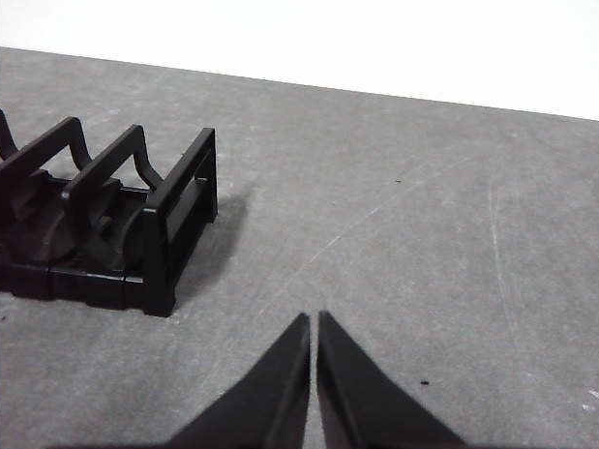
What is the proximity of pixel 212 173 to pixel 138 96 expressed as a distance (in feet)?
1.020

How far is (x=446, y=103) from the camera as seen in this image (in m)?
0.688

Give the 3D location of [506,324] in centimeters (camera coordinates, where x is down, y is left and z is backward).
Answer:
(6.8, -14.0, -29.4)

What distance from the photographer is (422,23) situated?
63.1 cm

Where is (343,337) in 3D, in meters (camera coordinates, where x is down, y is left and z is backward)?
(0.027, -0.010, -0.103)

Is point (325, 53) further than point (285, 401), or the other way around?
point (325, 53)

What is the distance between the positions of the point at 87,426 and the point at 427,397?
175mm

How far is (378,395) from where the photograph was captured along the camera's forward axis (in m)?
0.078

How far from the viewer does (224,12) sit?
64.9 cm

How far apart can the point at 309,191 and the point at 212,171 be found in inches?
4.24

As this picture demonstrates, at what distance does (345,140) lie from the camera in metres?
0.529

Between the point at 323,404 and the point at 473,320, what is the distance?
0.218 meters

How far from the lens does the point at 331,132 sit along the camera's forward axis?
21.49 inches

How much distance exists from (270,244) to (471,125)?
16.04 inches

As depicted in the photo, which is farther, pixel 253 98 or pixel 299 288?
pixel 253 98

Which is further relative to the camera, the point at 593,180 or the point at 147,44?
the point at 147,44

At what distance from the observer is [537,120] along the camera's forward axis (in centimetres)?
65.4

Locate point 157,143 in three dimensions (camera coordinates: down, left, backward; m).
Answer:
(-0.088, 0.154, -0.477)

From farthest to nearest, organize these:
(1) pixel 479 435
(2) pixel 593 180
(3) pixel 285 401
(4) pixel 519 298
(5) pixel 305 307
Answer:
(2) pixel 593 180 > (4) pixel 519 298 > (5) pixel 305 307 > (1) pixel 479 435 > (3) pixel 285 401

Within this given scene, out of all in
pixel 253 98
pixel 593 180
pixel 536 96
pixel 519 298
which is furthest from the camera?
pixel 536 96

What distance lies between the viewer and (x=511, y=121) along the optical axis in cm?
63.9

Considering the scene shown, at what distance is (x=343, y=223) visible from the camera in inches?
14.95

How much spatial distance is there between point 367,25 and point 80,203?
529 mm
